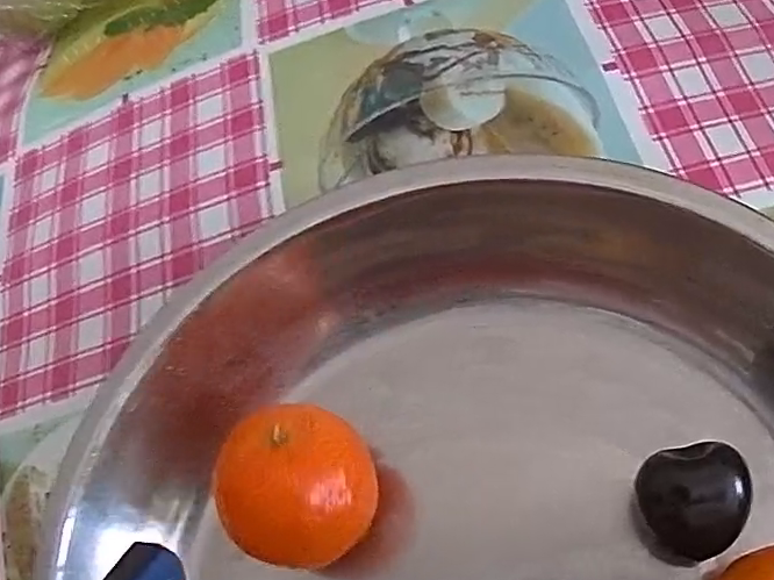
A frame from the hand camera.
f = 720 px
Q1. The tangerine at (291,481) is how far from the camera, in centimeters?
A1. About 15.7 cm

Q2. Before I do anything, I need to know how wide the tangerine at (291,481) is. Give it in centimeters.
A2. About 4.0 cm

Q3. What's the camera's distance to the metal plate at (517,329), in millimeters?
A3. About 194 mm

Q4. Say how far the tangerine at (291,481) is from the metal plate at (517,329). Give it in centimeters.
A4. About 7.4 cm

